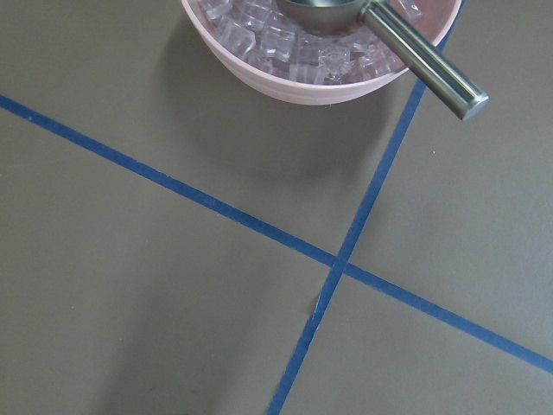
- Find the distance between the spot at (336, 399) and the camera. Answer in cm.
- About 31.5cm.
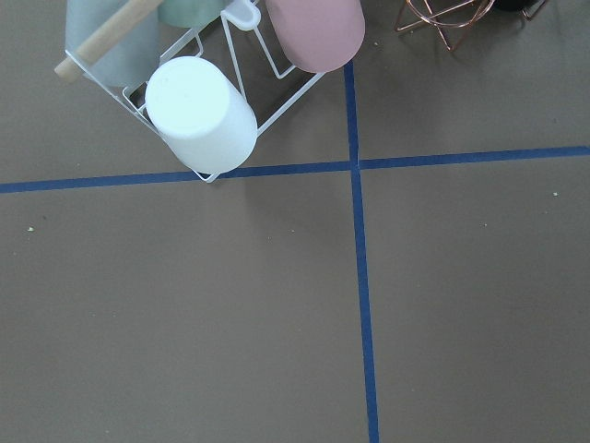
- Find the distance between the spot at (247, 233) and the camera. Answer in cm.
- About 44.1cm.
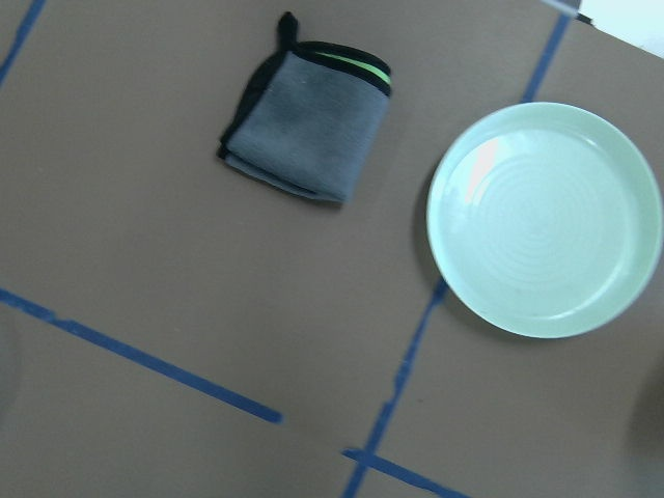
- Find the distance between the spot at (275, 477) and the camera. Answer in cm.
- About 36.7cm.
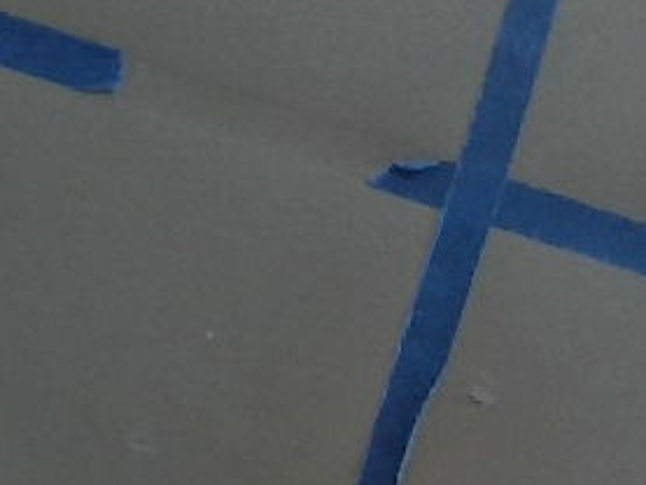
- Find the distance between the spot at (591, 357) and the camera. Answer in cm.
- About 21.0cm.
